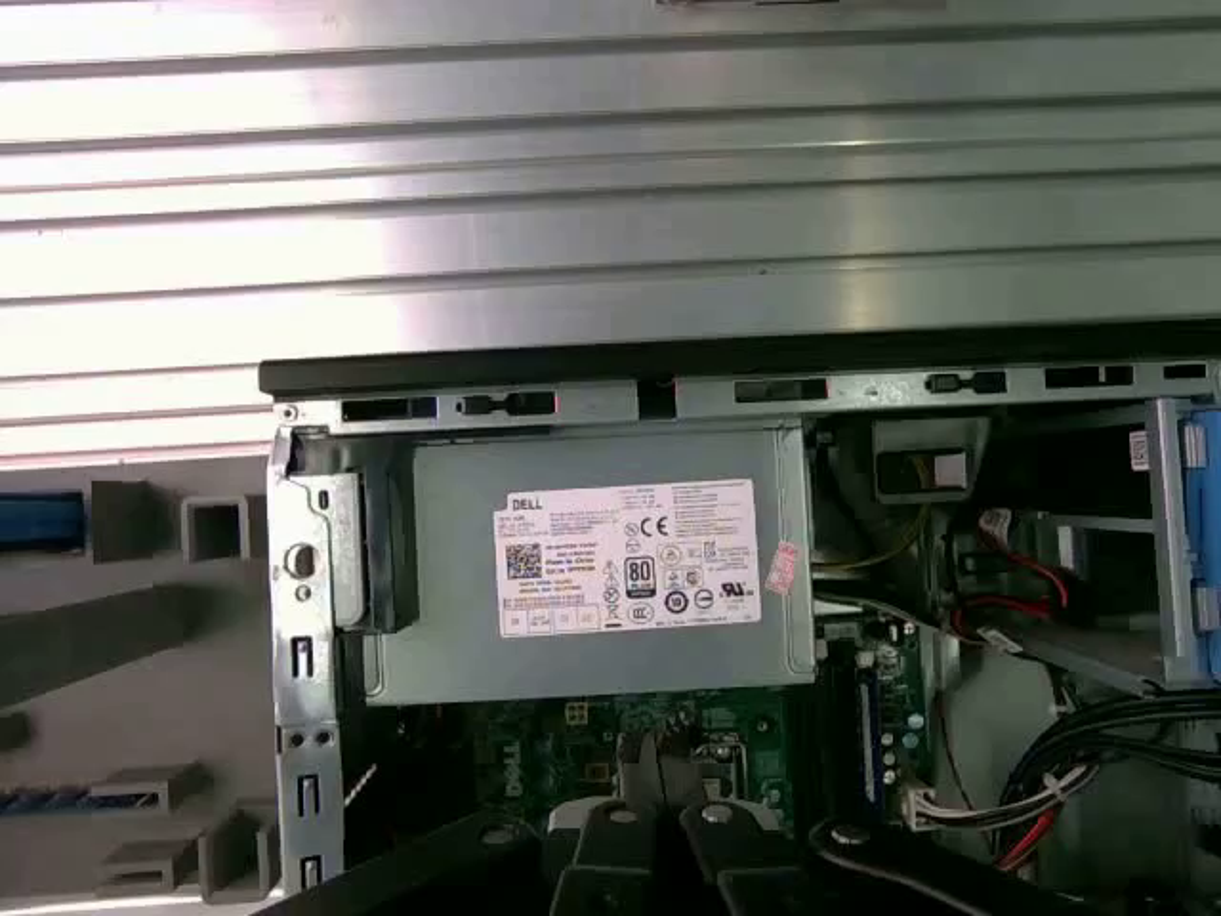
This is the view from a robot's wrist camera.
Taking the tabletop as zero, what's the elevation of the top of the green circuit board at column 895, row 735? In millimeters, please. approximately 39 mm
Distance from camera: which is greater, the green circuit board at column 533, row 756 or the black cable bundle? the green circuit board
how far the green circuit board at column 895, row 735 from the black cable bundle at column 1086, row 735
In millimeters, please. approximately 80 mm
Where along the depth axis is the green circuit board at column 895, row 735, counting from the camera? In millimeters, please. approximately 358 mm
